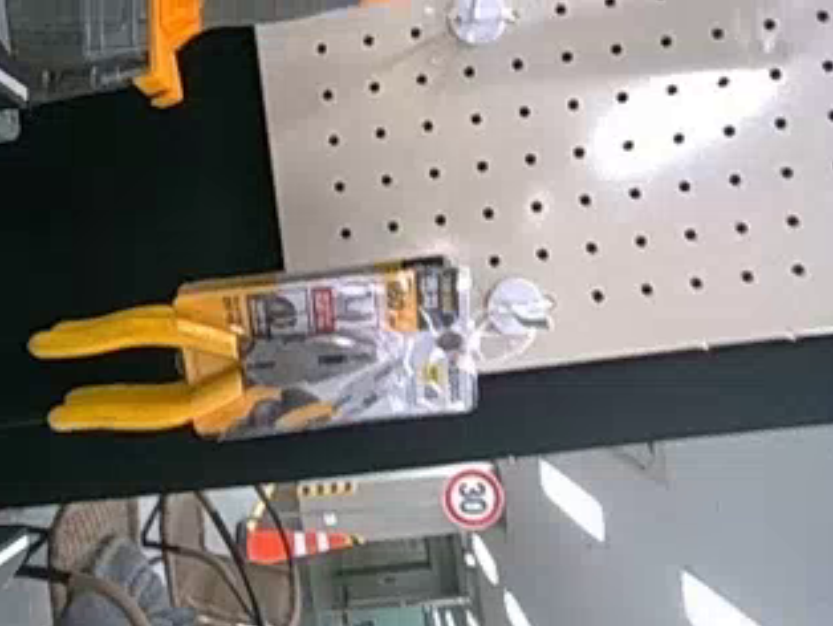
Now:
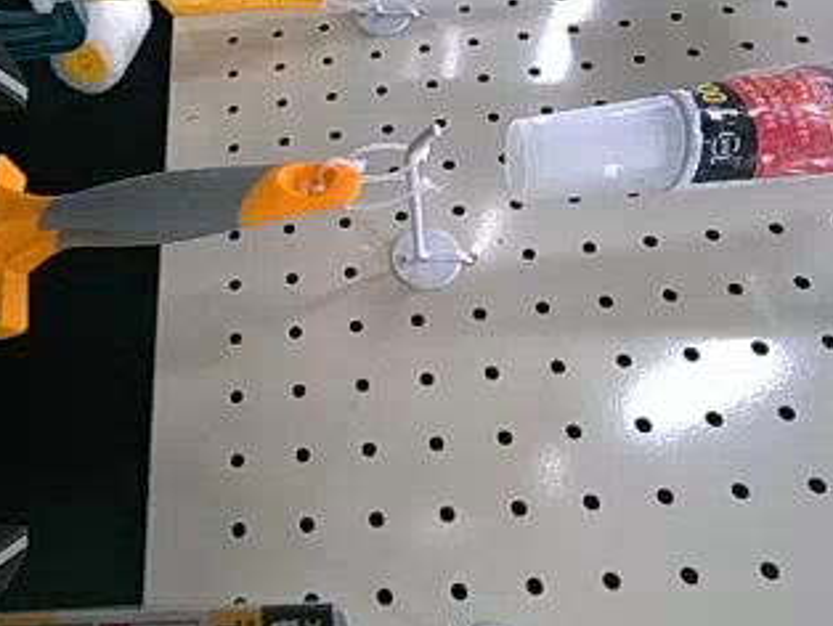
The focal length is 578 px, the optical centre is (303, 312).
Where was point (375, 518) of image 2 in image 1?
[440, 219]
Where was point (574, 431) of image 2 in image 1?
[580, 152]
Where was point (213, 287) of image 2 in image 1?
[304, 53]
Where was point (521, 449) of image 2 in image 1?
[542, 168]
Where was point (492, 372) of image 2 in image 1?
[524, 111]
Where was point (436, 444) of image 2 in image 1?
[482, 166]
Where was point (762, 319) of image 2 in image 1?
[734, 58]
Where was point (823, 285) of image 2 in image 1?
[785, 25]
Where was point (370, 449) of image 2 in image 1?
[435, 173]
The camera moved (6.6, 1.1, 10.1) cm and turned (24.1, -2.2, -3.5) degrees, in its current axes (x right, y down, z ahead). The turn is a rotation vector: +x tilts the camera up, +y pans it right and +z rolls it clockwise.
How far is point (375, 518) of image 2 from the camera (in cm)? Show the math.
Same point in image 1: (440, 219)
Lens distortion: small
Without the rotation = (440, 219) rotated by (-24.1, 2.2, 3.5) degrees = (466, 476)
Shift in x = 466 - 375 = 91 px
Pixels from centre = 466 - 303 = 163 px
Depth = (focal length · move right - pixels from centre · move ahead) / shift = (578 · 6.6 - 163 · 10.1) / 91 = (3814.8 - 1646.3) / 91 = 2168.5 / 91 = 23.8 cm
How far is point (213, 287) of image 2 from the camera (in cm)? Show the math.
Same point in image 1: (304, 53)
Lens distortion: small
Without the rotation = (304, 53) rotated by (-24.1, 2.2, 3.5) degrees = (333, 313)
Shift in x = 333 - 213 = 120 px
Pixels from centre = 333 - 303 = 30 px
Depth = (focal length · move right - pixels from centre · move ahead) / shift = (578 · 6.6 - 30 · 10.1) / 120 = (3814.8 - 303) / 120 = 3511.8 / 120 = 29.3 cm
